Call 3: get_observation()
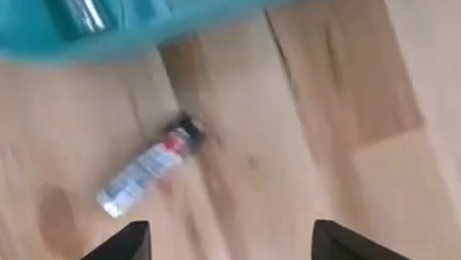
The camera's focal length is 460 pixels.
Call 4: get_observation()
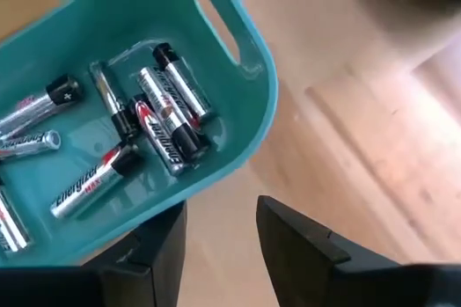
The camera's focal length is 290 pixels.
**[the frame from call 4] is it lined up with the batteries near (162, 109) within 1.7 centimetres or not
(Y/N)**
N

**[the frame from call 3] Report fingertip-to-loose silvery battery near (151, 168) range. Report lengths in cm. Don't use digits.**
nine centimetres

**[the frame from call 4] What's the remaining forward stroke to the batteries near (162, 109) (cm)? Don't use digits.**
four centimetres

